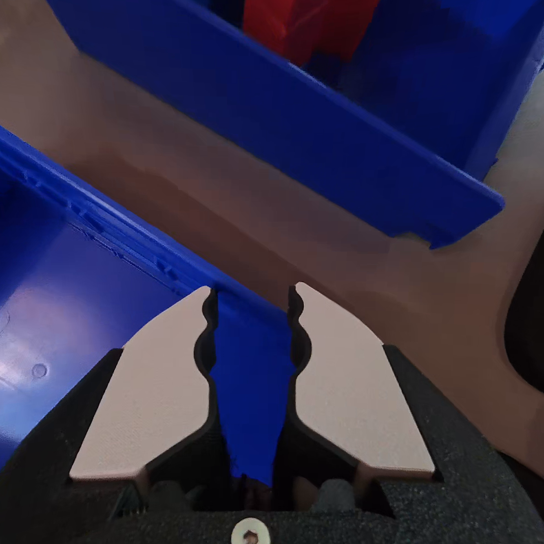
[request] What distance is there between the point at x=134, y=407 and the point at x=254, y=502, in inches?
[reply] 7.0 in
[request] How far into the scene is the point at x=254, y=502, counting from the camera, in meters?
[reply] 0.200 m
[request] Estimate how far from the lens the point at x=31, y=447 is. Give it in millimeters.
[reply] 60 mm
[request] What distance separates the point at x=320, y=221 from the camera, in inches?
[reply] 9.9 in
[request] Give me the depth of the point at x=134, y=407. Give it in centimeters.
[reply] 7.1 cm
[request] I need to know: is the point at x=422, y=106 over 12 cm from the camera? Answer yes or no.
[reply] Yes
